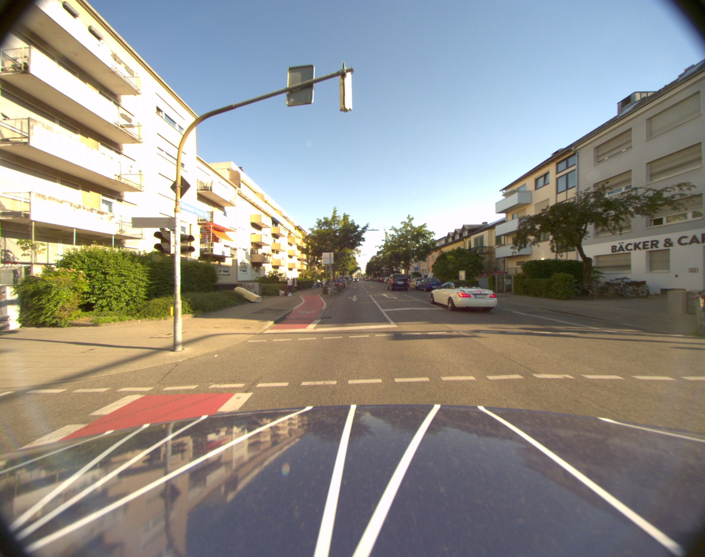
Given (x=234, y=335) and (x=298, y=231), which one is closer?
(x=234, y=335)

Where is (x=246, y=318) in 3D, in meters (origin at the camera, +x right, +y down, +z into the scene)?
(-4.62, 1.61, 10.70)

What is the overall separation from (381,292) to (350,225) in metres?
9.02

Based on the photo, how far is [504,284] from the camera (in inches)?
783

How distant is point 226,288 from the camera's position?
1660cm

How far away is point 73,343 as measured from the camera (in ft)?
22.7

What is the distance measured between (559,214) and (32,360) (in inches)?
763

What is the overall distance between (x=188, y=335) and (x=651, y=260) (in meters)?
25.8

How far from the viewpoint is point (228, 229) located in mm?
25352

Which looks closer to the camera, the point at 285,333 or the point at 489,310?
the point at 285,333

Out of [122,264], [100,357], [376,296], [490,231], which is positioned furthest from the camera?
[490,231]

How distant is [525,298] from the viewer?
49.8 ft

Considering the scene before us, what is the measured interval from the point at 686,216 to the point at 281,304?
24186 mm

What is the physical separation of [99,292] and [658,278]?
2931 centimetres

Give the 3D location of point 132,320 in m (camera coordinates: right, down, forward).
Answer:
(-8.28, 1.47, 9.28)

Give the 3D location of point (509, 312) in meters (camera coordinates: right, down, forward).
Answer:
(6.97, 1.39, 11.07)

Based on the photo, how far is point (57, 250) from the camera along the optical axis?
1140 cm

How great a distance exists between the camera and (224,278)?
26.7m

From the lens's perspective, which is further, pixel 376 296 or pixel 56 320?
pixel 376 296

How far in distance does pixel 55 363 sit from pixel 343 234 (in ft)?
79.2

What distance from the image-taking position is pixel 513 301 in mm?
14458

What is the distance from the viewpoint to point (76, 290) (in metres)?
8.55

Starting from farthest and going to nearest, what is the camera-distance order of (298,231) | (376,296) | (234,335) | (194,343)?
1. (298,231)
2. (376,296)
3. (234,335)
4. (194,343)
